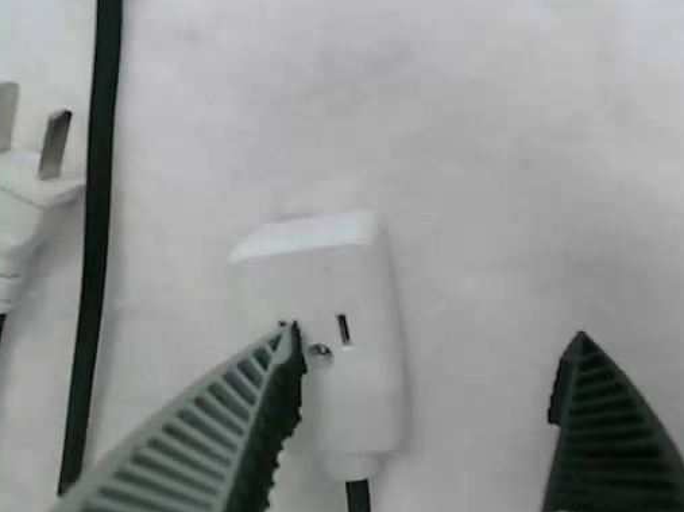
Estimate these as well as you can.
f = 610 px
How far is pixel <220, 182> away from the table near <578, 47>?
0.07 m.
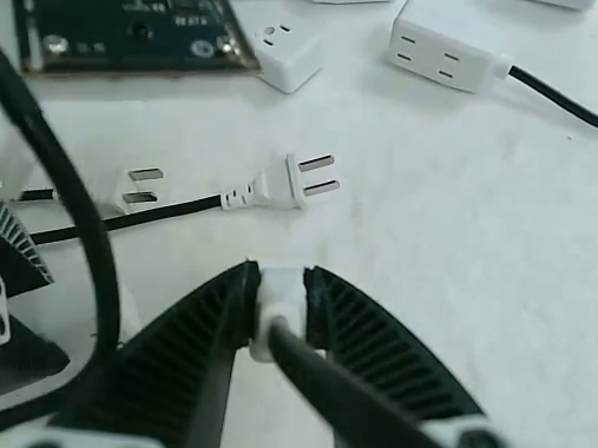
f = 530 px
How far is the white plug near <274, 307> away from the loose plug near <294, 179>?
0.11 m.
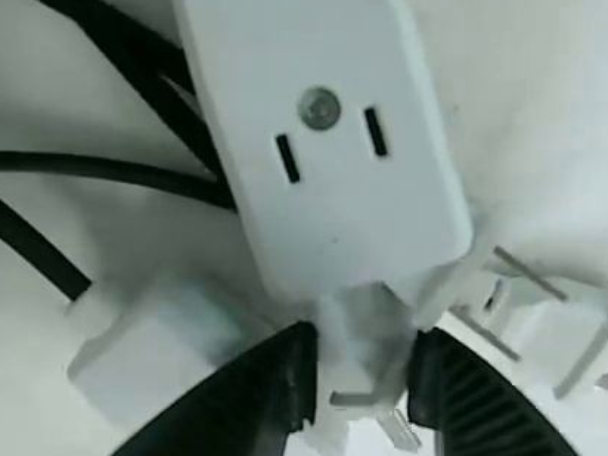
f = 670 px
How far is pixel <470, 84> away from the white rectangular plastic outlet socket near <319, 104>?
0.03 m.
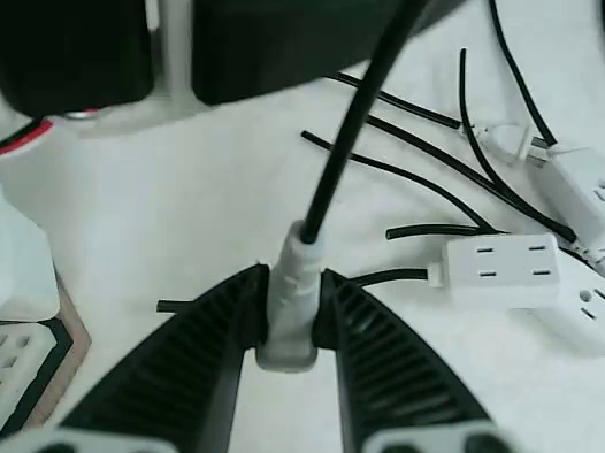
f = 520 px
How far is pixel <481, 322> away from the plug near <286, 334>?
0.16 m.
